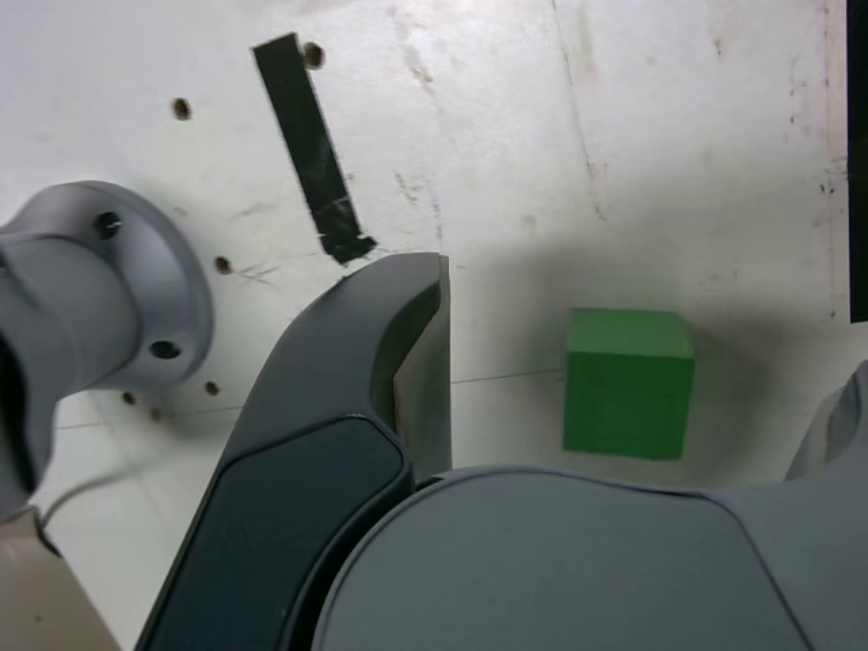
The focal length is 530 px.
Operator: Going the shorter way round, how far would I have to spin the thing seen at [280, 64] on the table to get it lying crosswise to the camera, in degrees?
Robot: Around 70°.
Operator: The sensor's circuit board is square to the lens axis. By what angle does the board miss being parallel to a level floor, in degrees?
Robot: Around 28°.
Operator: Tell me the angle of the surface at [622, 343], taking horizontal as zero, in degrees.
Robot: Around 89°.
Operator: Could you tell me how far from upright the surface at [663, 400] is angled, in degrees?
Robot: Around 86°.
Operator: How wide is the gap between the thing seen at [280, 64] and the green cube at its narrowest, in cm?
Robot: Around 8.5 centimeters.
